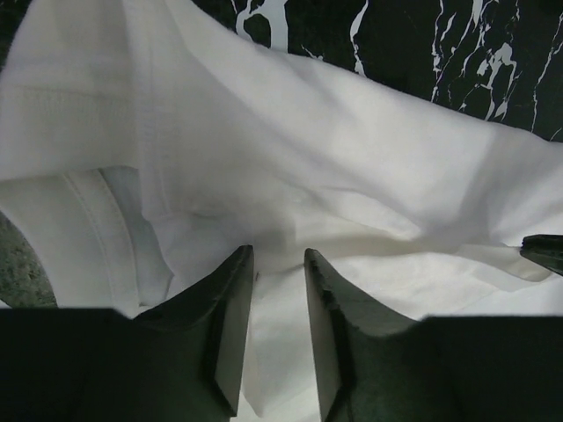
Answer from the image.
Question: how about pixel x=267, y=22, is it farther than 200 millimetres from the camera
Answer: no

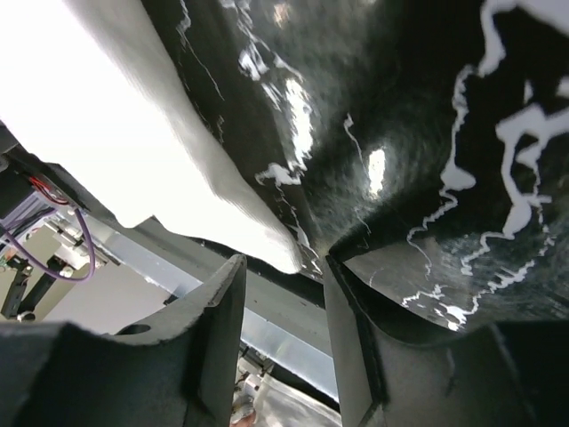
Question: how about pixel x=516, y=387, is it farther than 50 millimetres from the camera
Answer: no

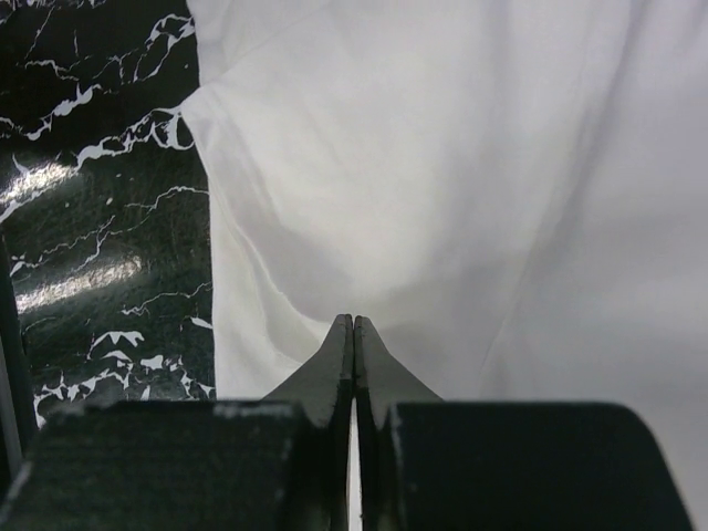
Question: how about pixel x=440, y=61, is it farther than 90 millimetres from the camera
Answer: yes

